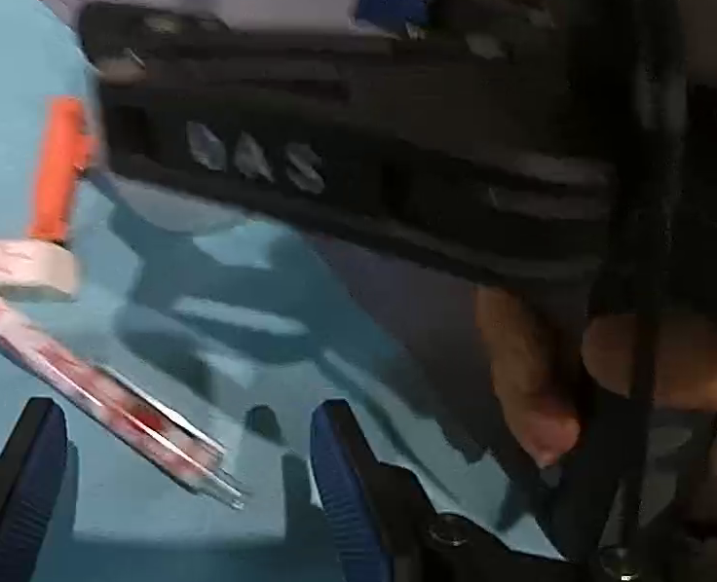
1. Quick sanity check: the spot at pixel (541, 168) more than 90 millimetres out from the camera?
No.
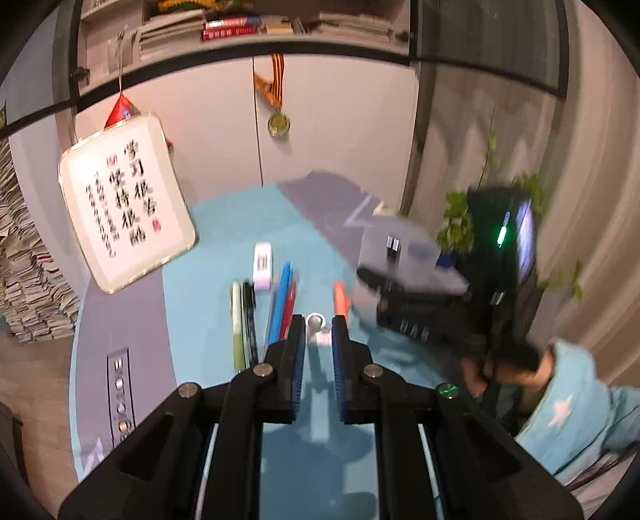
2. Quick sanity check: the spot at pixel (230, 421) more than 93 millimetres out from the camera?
No.
